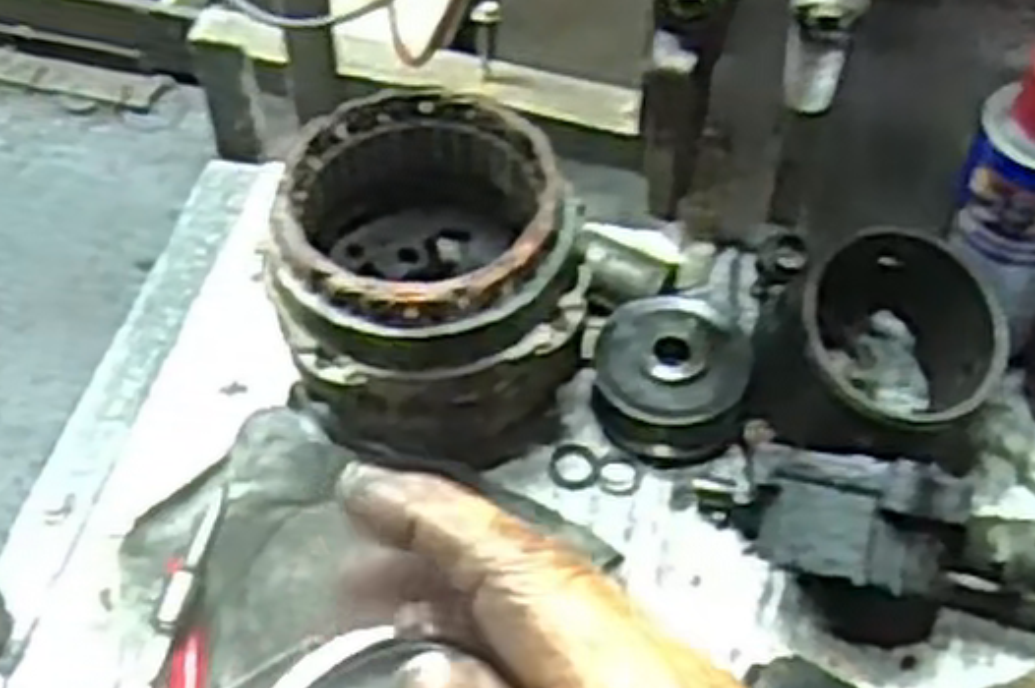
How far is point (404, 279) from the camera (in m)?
0.578
